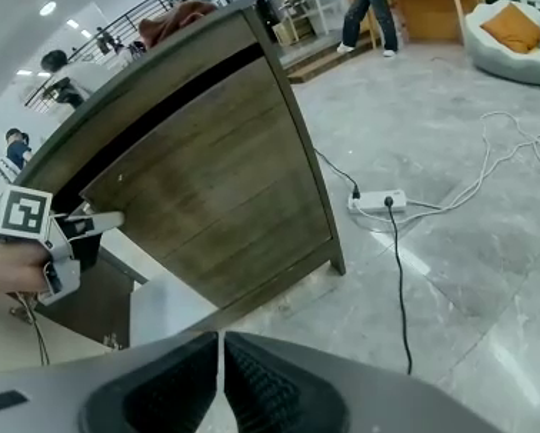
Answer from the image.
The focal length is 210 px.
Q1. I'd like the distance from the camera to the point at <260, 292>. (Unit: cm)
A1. ~58.5 centimeters

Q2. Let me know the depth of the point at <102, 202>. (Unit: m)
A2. ~0.294 meters

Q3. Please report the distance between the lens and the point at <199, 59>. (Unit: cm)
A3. ~26.1 centimeters

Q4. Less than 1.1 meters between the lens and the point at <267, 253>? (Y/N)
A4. Y

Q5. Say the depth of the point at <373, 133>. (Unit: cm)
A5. ~121.6 centimeters

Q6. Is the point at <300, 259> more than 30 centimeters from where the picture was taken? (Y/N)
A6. Y

